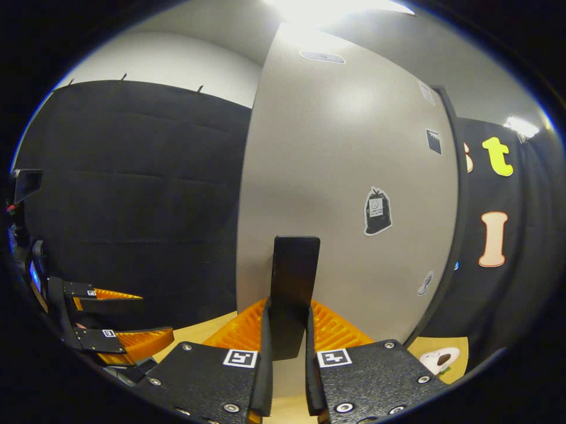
What's the z-distance of point (x=184, y=255) from the camera?
(a) 0.754 metres
(b) 1.119 metres
=> a
How far away does point (x=217, y=107) sit from the point where this was shot?
(a) 1.655 metres
(b) 0.853 metres
=> b
What's the depth of point (x=156, y=150) in this frame?
(a) 1.193 metres
(b) 0.341 metres
(c) 0.638 metres
(d) 2.231 metres
=> c
What depth would a depth sensor at the camera report for point (x=371, y=136)?
(a) 0.170 metres
(b) 0.084 metres
(c) 0.021 metres
(d) 0.042 metres
=> a
Tell me the distance from the viewpoint to point (x=293, y=103).
(a) 0.081 metres
(b) 0.160 metres
(c) 0.316 metres
(d) 0.626 metres
=> b
In terms of distance from the camera, does point (x=183, y=264) exceed point (x=277, y=285)?
(a) No
(b) Yes
=> b
What's the spatial distance between point (x=217, y=107) and point (x=184, y=255)?
(a) 0.469 metres
(b) 0.894 metres
=> b
